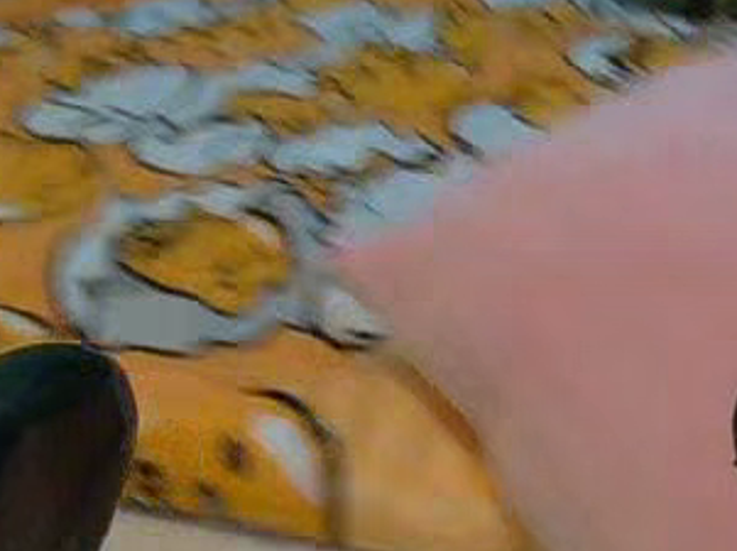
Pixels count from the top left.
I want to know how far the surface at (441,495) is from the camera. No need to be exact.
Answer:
38 cm
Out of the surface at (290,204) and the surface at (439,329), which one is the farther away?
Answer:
the surface at (290,204)
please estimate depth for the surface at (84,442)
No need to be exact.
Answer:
9 cm
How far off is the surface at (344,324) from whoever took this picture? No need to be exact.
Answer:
51 cm
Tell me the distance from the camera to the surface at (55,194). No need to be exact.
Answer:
68 cm
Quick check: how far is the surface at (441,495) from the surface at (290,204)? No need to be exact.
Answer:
30 cm
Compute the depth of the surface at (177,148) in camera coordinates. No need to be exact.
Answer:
74 cm
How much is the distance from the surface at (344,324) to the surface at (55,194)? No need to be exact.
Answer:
27 cm
